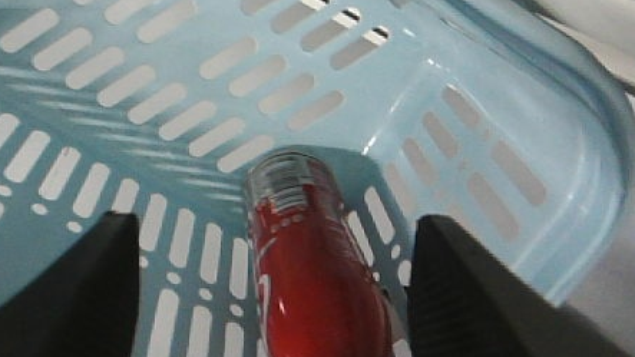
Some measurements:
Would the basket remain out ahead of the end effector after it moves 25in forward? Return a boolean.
false
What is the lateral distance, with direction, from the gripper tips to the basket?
Approximately 2.1in left.
